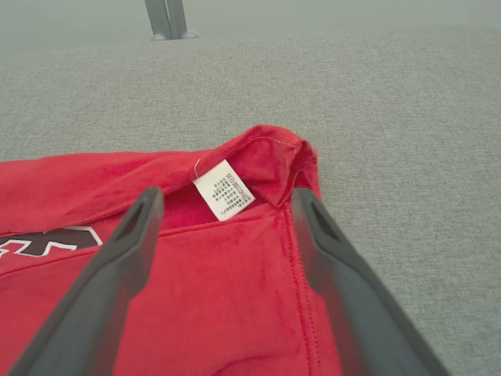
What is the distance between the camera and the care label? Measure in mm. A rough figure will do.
It's about 197 mm away.
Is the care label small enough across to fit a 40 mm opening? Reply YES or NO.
YES
